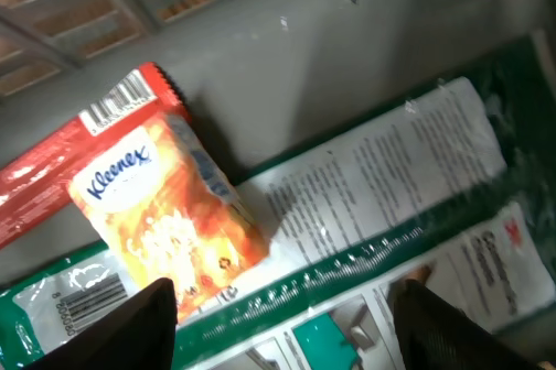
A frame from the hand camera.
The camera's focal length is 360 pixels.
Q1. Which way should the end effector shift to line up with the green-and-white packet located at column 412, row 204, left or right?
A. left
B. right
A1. B

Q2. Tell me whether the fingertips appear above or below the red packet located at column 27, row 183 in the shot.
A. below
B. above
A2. A

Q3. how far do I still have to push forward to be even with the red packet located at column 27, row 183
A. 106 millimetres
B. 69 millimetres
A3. B

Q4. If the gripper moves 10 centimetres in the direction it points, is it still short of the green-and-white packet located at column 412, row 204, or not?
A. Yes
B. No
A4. B

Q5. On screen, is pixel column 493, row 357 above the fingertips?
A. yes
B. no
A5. B

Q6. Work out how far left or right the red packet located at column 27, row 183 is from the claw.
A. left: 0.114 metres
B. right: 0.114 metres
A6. A

